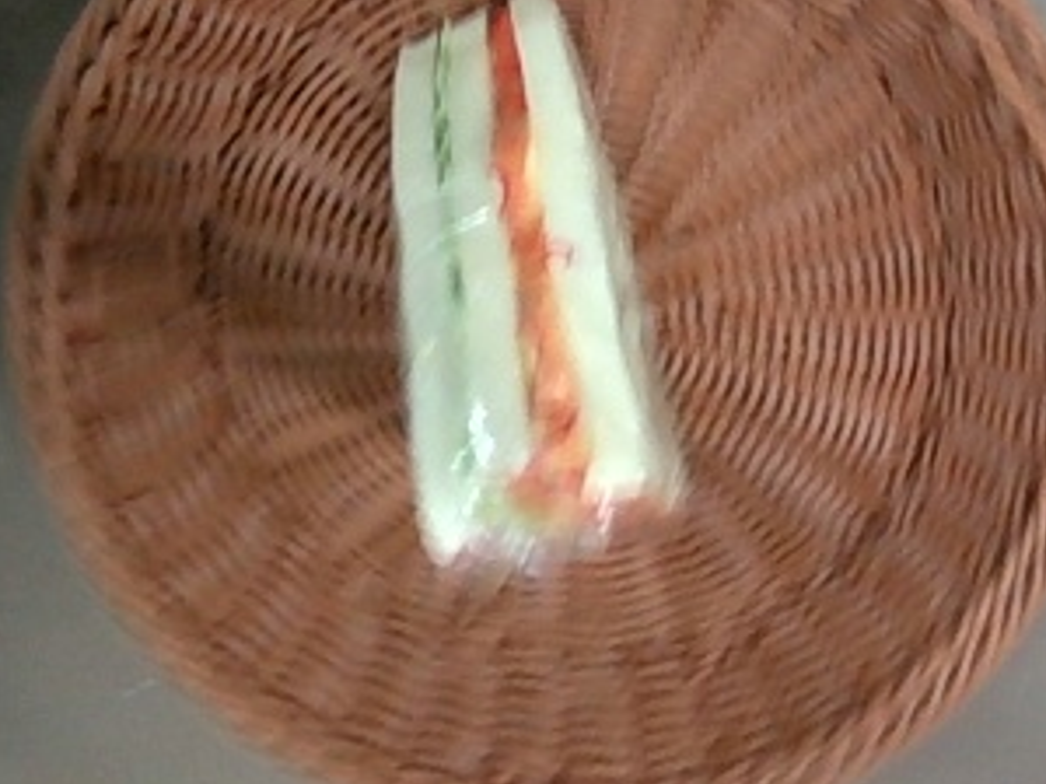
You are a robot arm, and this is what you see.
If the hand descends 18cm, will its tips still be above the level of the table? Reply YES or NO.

YES

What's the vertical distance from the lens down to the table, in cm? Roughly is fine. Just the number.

40

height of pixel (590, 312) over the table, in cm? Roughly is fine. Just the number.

10

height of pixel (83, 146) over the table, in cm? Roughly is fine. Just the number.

5

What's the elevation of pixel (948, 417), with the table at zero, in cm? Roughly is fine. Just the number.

2

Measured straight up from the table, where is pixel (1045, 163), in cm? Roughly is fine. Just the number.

6

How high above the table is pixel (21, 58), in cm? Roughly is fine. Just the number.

0

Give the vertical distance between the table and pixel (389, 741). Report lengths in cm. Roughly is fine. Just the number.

4

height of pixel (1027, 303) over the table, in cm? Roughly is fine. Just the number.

4

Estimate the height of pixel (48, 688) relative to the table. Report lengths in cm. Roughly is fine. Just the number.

0

